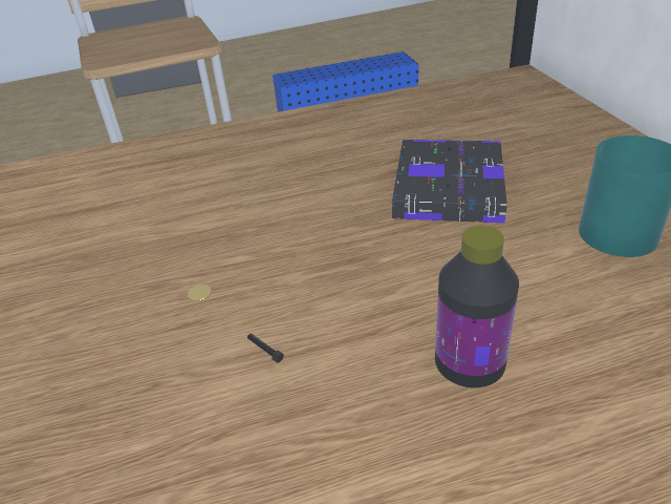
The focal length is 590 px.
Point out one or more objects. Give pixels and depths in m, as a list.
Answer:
- coin (199,293): 0.599 m
- mug (627,197): 0.563 m
- bolt (264,347): 0.528 m
- box (450,182): 0.691 m

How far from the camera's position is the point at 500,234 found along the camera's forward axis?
42.8 centimetres

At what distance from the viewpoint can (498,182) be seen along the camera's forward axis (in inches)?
26.91

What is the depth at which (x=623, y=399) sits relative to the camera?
18.32 inches

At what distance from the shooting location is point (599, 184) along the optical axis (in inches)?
22.87

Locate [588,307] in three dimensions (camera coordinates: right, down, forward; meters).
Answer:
(0.236, 0.051, 0.549)

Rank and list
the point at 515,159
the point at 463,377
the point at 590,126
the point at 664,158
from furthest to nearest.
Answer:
the point at 590,126 > the point at 515,159 > the point at 664,158 > the point at 463,377

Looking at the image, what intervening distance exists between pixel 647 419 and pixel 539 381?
8.2 cm

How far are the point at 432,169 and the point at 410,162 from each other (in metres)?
0.03

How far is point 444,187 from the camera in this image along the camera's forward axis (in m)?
0.68

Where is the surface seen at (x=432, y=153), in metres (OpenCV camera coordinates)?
(0.123, -0.125, 0.747)

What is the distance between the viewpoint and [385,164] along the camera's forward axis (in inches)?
30.89

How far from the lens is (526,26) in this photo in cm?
238.7

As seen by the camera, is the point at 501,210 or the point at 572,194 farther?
the point at 572,194

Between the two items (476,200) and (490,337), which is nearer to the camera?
(490,337)

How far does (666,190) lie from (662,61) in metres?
0.29

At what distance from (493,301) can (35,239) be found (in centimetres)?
54.8

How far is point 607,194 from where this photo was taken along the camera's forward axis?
1.887ft
